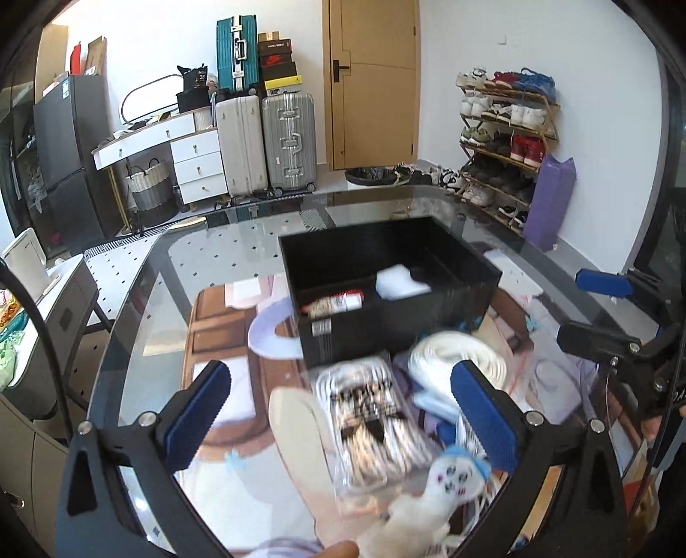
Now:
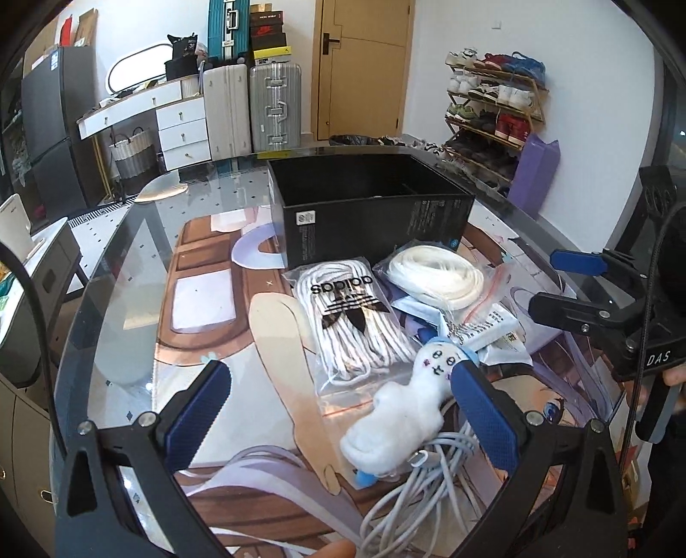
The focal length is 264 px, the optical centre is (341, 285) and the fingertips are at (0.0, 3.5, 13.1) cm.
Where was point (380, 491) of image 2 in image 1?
out of view
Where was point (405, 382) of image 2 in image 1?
[419, 491]
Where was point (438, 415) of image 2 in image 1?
[446, 526]
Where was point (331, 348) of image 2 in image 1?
[350, 458]
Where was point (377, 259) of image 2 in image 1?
[398, 348]
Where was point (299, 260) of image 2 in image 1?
[317, 360]
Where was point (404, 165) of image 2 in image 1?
[424, 229]
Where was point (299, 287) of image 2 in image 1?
[318, 389]
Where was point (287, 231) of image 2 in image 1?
[303, 334]
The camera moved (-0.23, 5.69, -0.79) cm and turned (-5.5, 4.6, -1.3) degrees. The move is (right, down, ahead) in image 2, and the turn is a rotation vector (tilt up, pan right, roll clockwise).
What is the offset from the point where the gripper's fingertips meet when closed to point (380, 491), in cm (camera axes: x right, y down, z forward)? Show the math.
In image 1: out of view, so can't triangulate
Estimated depth ≈ 11.1 cm
Right of the camera ≈ 2.1 cm
Down from the camera ≈ 11.3 cm
Offset = (right, down, depth) - fingertips = (2.1, 11.3, 11.1) - (0.0, 3.5, 13.1) = (2.1, 7.8, -2.0) cm
Would closing now pinch that exact spot? no
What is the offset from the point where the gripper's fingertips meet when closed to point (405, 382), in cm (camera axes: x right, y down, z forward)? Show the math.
In image 1: (419, 491)
Lens distortion: too large to triangulate
Estimated depth ≈ 15.1 cm
Right of the camera ≈ 3.9 cm
Down from the camera ≈ 6.0 cm
Offset = (right, down, depth) - fingertips = (3.9, 6.0, 15.1) - (0.0, 3.5, 13.1) = (3.9, 2.5, 2.0) cm
Would closing now pinch that exact spot? no
